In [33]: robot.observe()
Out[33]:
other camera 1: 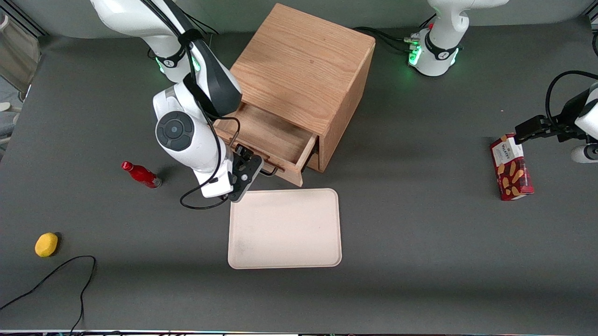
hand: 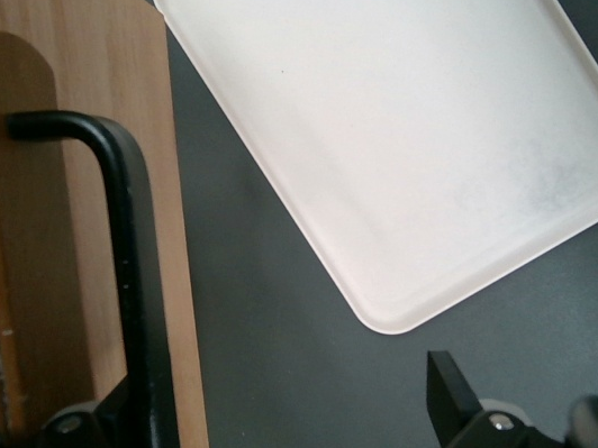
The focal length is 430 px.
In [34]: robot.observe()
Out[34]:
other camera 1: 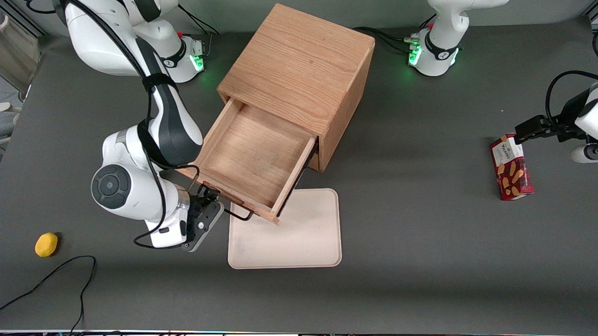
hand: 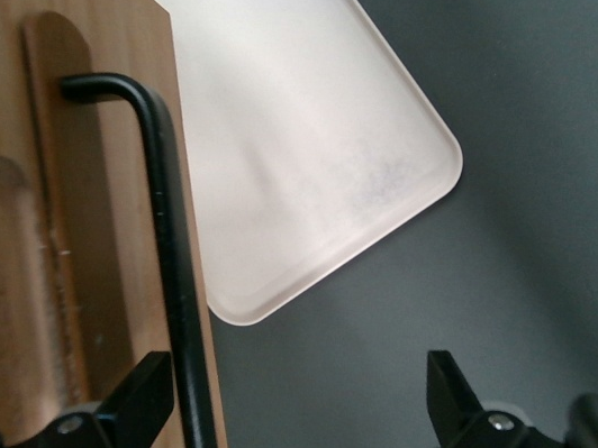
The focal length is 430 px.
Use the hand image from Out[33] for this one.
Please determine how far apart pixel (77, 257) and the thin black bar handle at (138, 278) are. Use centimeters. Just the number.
4.6
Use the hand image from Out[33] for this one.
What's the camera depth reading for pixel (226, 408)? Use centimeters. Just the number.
42.0
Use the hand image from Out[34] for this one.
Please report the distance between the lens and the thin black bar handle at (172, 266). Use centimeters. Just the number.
13.9
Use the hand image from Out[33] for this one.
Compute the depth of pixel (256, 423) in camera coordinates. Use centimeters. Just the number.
41.7
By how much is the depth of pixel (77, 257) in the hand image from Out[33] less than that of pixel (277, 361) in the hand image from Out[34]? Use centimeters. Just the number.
27.1
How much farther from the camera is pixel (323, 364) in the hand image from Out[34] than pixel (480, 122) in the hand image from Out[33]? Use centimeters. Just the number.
6.6
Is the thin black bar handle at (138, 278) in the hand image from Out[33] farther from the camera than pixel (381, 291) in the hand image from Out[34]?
no
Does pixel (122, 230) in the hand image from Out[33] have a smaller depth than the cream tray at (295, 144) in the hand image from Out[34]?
yes
